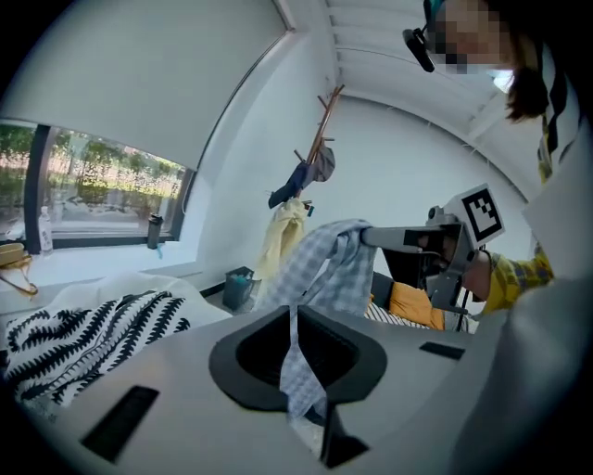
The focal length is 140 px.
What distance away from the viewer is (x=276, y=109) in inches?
32.33

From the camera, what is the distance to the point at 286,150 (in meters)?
1.186

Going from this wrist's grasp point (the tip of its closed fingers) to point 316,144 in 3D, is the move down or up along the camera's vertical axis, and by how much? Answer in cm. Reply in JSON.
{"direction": "up", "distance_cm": 54.8}

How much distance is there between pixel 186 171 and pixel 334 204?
1398mm

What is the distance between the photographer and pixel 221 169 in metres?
0.697

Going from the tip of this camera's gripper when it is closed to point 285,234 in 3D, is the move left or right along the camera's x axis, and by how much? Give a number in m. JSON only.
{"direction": "left", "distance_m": 0.039}

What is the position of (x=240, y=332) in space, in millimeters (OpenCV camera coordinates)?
(-27, 49, 63)

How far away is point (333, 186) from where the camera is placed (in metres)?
1.503

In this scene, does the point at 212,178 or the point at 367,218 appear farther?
the point at 367,218

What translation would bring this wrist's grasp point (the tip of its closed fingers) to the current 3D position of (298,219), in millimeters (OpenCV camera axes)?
(18, -138, 494)

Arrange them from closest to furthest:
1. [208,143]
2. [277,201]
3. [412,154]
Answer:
[277,201] → [208,143] → [412,154]

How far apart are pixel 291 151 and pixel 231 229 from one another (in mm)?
962

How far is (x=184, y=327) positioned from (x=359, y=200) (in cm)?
169.1

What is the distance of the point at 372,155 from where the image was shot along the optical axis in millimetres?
1354

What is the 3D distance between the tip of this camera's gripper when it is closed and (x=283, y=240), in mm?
519

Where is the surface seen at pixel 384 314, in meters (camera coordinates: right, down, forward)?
(0.807, 0.667, 1.021)

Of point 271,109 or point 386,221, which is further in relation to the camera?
point 386,221

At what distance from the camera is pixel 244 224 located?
1.100 meters

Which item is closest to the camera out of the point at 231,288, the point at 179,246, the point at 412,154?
the point at 179,246

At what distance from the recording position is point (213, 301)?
982 mm

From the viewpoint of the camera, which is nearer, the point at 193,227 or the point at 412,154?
the point at 193,227

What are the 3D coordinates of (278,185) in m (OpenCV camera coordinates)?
(-0.141, -0.526, 1.310)

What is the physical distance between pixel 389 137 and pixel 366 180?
2.233 feet

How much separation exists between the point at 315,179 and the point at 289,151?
77.7 cm

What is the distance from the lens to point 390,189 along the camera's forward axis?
4.324ft

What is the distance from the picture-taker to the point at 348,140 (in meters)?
1.425

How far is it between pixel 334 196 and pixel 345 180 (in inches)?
8.68
